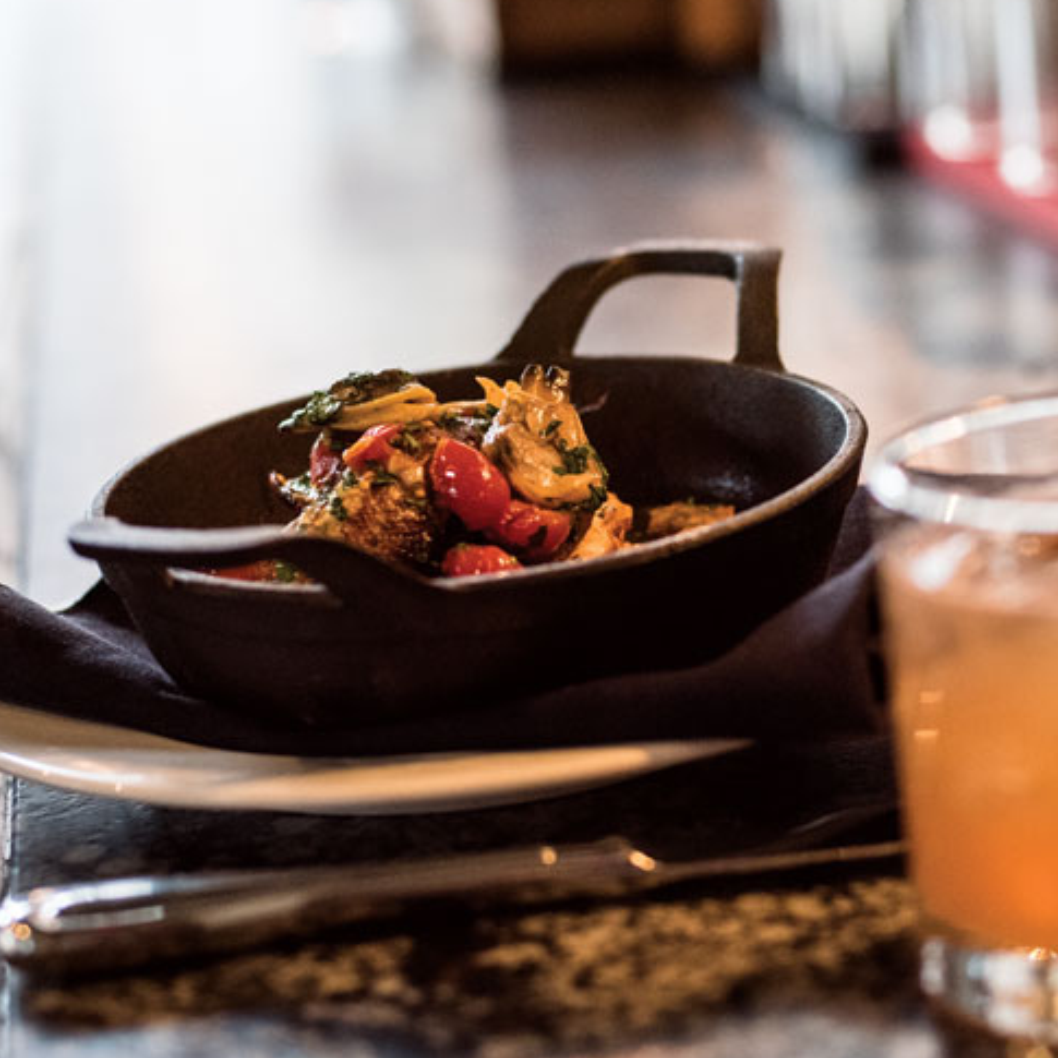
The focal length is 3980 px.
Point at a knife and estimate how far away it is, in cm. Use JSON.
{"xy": [361, 895], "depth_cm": 68.8}
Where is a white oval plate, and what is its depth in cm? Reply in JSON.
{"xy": [282, 775], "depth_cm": 71.3}
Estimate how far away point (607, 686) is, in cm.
71.5
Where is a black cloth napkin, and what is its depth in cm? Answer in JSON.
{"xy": [618, 710], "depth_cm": 71.2}
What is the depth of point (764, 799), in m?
0.73
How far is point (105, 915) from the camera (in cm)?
68.3
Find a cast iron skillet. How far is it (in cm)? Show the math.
Pixel: (502, 611)
Edge pixels: (136, 618), (862, 428)
Size in pixels = √((862 - 136)² + (618 - 428)²) = 750 px
True size ≈ 13.7 cm
Depth = focal length · true size / size in pixels = 3980 · 13.7 / 750 = 72.7 cm
